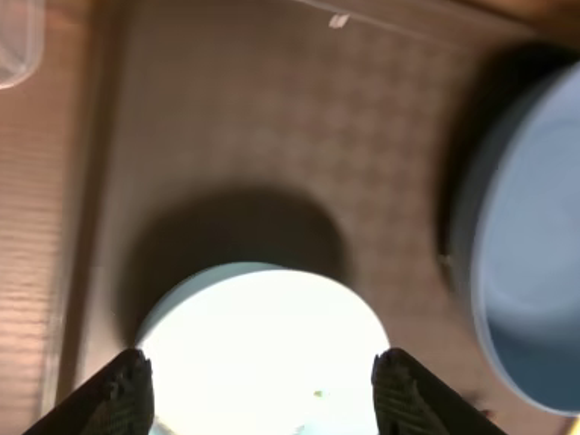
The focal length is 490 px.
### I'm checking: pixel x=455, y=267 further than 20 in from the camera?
no

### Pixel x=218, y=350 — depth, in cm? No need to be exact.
23 cm

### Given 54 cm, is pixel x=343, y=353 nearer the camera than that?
yes

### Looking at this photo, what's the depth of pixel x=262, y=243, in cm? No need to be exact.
24 cm

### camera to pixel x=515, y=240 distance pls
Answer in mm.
302 mm

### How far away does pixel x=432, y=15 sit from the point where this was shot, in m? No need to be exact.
0.25 m

